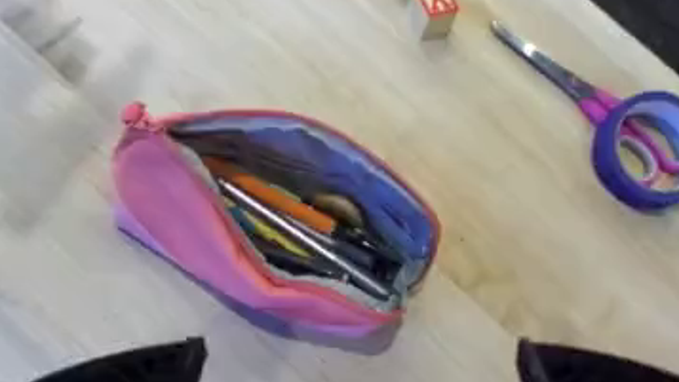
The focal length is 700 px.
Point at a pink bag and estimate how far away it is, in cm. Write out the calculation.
Location: (280, 143)
Endpoints: (114, 157), (429, 266)
Size in the image = sqrt((429 - 114)**2 + (266 - 157)**2) = 333 px
True size ~ 22.3 cm
Depth = focal length * true size / size in the image = 700 * 22.3 / 333 = 46.9 cm
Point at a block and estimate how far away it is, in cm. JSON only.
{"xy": [432, 4], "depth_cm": 57.1}
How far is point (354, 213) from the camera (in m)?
0.491
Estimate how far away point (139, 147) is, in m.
0.439
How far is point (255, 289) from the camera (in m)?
0.433
